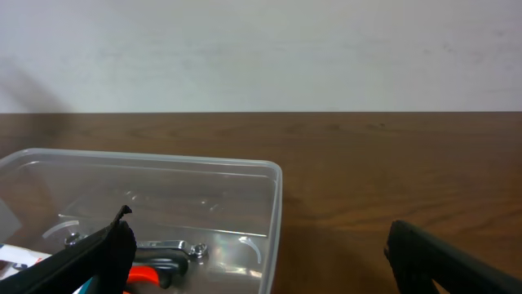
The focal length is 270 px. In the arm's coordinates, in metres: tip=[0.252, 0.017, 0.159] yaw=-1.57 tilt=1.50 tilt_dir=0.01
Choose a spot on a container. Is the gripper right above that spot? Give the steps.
Container: pixel (201, 200)
Where the gripper would land: below the image
Offset right in the image ~ -0.076 m
Offset up in the image ~ 0.170 m
Image right, in the arm's axes = (cos(yaw), sin(yaw)) = (cos(-1.57), sin(-1.57)) = (0.001, -1.000)
Image up, in the arm's axes = (-sin(yaw), cos(yaw)) = (1.000, 0.001)
Move = offset right * image right + offset up * image up = -0.076 * (0.001, -1.000) + 0.170 * (1.000, 0.001) = (0.170, 0.076) m
Goal = tip + move = (0.252, 0.017) + (0.170, 0.076) = (0.422, 0.093) m
Length of the move = sqrt(0.170**2 + 0.076**2) = 0.186 m
Lined up (within 0.02 m)? 0.186 >= 0.02, so no
